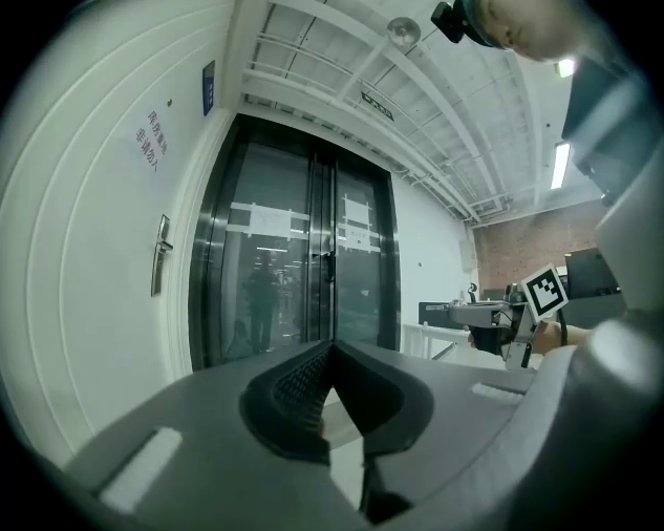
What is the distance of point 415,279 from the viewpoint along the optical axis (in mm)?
1786

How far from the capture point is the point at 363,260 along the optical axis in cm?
154.8

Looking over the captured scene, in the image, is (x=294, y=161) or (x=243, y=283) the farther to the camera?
(x=294, y=161)

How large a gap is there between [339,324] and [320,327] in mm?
172

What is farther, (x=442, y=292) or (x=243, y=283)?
(x=442, y=292)

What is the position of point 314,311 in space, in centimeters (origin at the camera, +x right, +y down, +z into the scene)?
(-14.3, 36.7, 123.8)

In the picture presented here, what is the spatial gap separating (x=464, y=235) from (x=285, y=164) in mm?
3911

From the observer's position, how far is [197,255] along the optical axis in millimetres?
781

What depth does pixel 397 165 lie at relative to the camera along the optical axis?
1.880 m

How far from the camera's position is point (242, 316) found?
39.10 inches

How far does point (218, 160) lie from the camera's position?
855 mm

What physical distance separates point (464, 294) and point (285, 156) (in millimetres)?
3732

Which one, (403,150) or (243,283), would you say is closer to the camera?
(243,283)

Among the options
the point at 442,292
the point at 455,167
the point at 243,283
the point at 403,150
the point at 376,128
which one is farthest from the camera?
the point at 442,292

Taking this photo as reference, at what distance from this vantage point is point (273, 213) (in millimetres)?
1165

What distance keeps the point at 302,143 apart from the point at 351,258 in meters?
1.254

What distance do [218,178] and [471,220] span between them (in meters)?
4.564

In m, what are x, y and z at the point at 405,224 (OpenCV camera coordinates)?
(0.899, -0.506, 1.803)

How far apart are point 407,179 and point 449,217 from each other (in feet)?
4.711

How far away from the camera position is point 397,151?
1472mm

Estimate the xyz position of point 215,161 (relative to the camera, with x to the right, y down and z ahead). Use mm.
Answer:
(-826, -741, 842)

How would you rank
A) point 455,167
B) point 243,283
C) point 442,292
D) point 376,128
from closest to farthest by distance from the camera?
point 243,283 < point 376,128 < point 455,167 < point 442,292

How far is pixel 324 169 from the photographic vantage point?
4.706 ft
